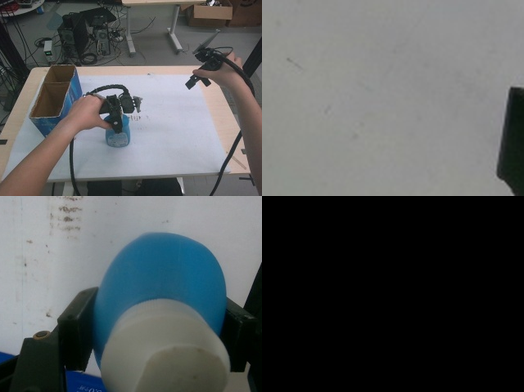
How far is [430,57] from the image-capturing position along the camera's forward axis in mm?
304

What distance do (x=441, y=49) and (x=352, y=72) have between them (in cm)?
6.4

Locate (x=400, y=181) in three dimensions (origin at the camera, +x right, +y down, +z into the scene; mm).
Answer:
(4, 59, 304)

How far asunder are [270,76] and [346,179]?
9.1 cm

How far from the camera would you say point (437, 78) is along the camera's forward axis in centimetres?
30.5

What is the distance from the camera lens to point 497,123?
310 mm

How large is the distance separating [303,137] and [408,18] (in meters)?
0.112

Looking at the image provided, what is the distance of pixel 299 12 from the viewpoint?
0.294 meters

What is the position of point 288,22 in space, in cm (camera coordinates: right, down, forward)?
(-7.5, -5.4, 29.3)

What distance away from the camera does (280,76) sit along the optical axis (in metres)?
0.294

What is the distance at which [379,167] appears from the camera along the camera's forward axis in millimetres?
303

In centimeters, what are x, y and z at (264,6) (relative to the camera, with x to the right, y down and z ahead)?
(-9.2, -6.6, 29.1)

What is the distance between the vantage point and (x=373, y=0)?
299 millimetres

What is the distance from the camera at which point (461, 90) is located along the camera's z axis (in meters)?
0.307

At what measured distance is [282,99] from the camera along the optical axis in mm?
294

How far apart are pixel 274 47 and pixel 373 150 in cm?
10.2
